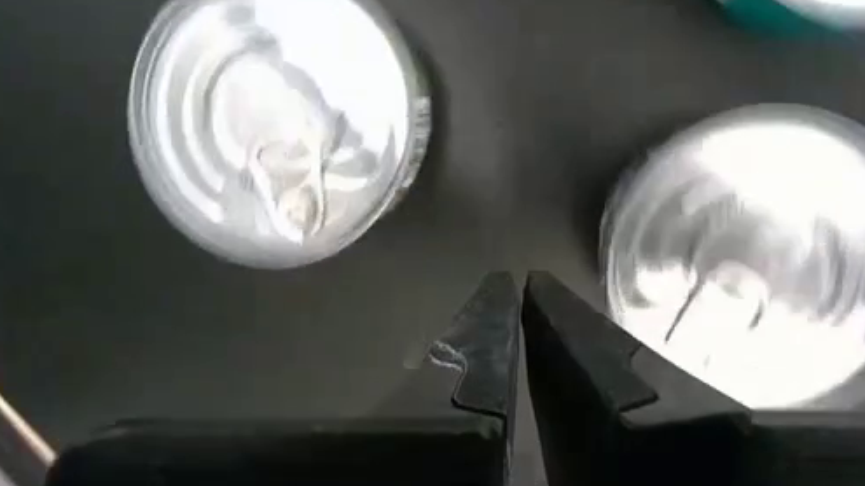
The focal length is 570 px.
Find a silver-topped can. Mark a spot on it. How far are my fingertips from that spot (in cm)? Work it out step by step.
Where the fingertips would meet: pixel (533, 300), depth ≈ 10.9 cm
Silver-topped can: pixel (282, 111), depth ≈ 16.4 cm
Ahead = object depth - fingertip depth = 16.4 - 10.9 = 5.5 cm
Right of the fingertips ≈ -6.7 cm
Down from the fingertips ≈ -4.5 cm
Total distance = sqrt(ahead^2 + right^2 + down^2) = sqrt(5.5^2 + (-6.7)^2 + (-4.5)^2) = 9.8 cm
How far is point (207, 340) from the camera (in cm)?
21.2
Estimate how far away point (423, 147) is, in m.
0.18
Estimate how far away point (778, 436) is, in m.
0.04
